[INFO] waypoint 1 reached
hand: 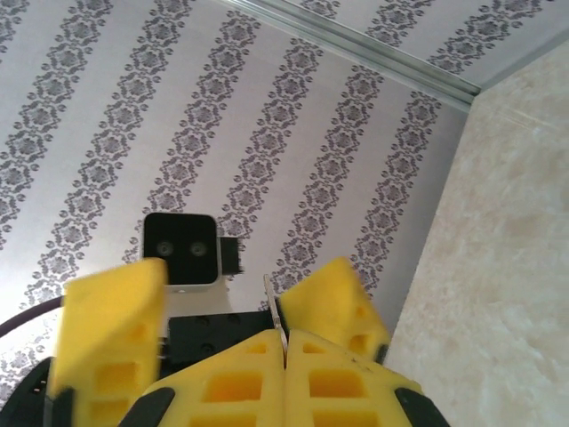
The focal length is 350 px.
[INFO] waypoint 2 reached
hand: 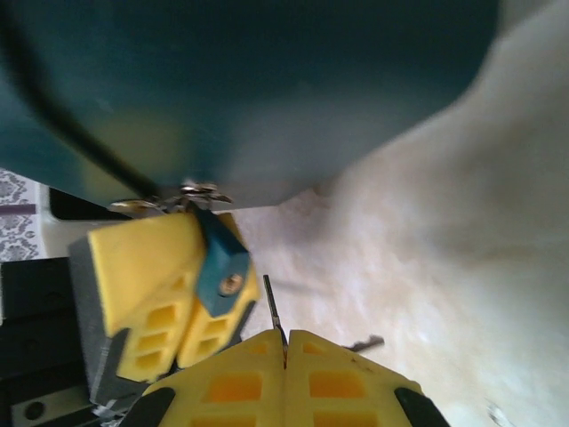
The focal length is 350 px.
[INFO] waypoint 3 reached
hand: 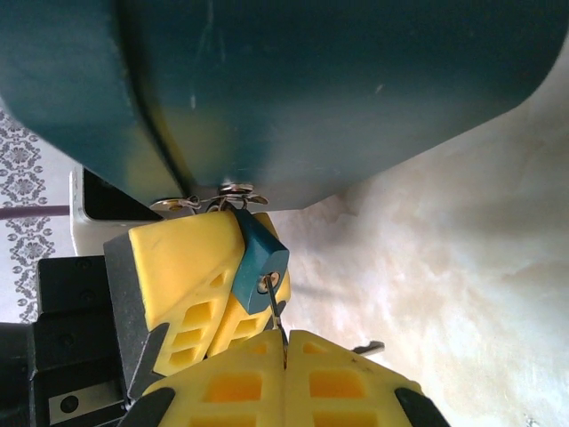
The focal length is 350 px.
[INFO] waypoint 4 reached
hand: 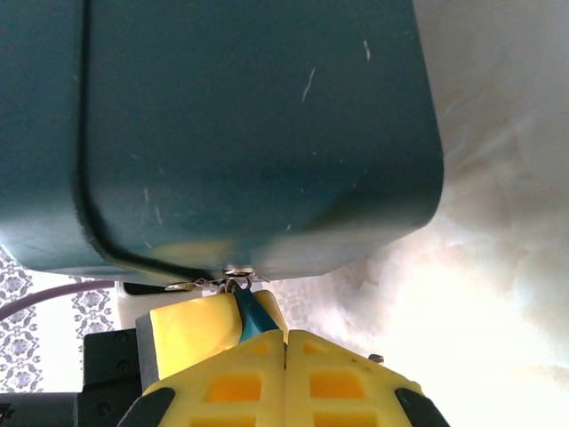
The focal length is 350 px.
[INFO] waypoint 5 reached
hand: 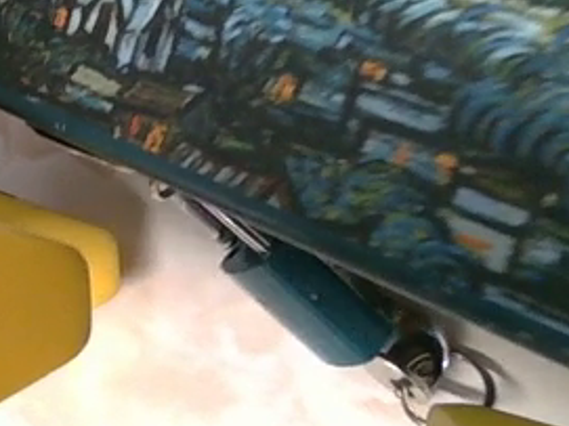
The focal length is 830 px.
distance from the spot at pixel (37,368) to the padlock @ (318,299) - 50 millimetres
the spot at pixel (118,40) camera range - 100 millimetres
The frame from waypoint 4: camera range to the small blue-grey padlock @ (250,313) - 116 millimetres
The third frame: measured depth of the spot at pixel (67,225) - 663 millimetres
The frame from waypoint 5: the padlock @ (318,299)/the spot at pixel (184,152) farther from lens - the padlock @ (318,299)
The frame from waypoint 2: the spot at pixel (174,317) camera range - 109 millimetres
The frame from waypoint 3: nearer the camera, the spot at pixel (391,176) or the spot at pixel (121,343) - the spot at pixel (121,343)
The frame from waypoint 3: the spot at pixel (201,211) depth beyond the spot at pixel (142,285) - 29 millimetres
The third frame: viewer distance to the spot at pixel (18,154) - 646 millimetres
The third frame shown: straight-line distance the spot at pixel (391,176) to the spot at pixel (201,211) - 77 millimetres
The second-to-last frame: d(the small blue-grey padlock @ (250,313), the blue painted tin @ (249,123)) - 77 millimetres
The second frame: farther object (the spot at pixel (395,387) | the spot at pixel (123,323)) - the spot at pixel (123,323)
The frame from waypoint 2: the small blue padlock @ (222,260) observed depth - 100 millimetres
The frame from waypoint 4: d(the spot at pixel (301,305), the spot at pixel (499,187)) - 300 millimetres
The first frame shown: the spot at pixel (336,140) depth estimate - 699 millimetres
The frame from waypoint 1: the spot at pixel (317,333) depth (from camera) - 139 millimetres
